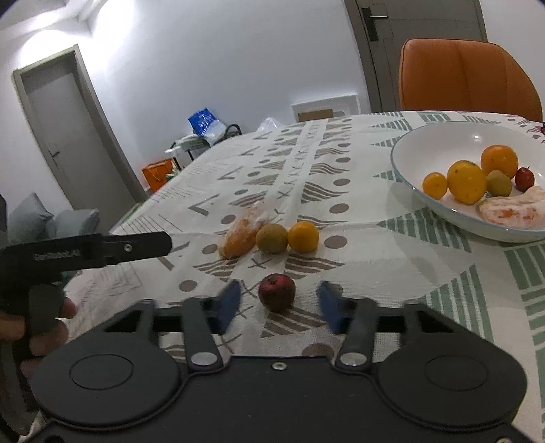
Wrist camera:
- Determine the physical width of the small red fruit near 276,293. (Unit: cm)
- 2.5 centimeters
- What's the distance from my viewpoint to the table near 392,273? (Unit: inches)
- 6.4 inches
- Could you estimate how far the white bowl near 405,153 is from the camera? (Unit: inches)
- 8.9 inches
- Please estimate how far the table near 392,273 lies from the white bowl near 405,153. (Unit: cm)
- 13.2 centimeters
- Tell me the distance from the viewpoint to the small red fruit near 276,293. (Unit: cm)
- 15.8 centimeters
